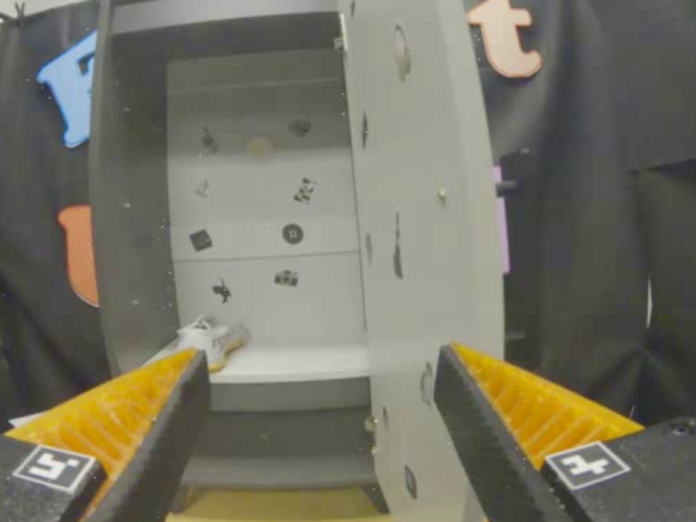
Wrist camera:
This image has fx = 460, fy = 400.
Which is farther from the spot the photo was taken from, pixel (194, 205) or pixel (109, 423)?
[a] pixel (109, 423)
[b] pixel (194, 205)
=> [b]
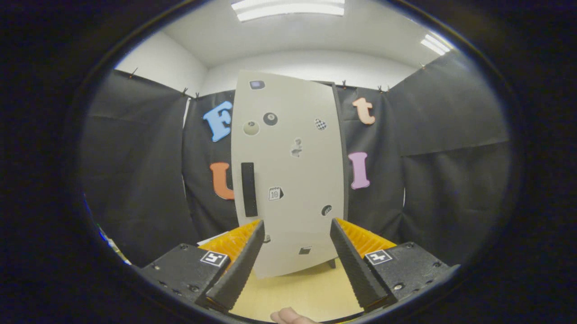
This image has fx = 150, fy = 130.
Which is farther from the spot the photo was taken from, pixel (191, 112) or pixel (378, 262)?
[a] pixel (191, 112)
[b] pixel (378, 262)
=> [a]
